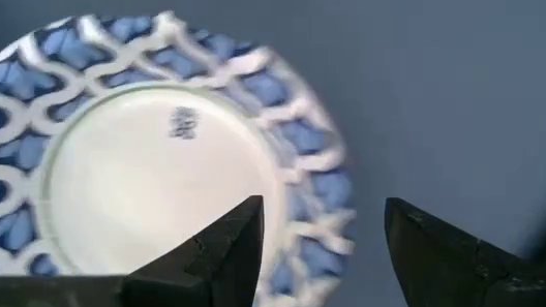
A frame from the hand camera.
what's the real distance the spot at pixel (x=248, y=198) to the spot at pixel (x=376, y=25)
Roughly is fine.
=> roughly 13 centimetres
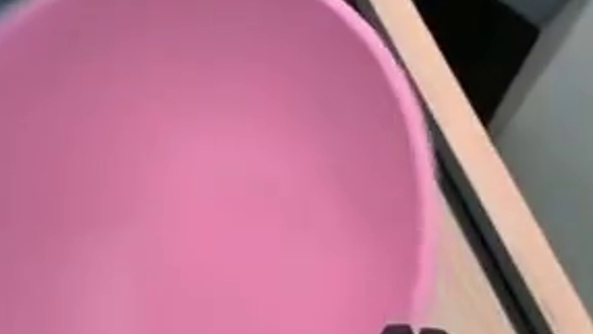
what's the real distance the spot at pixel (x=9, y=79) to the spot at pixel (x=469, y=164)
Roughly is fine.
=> roughly 19 centimetres
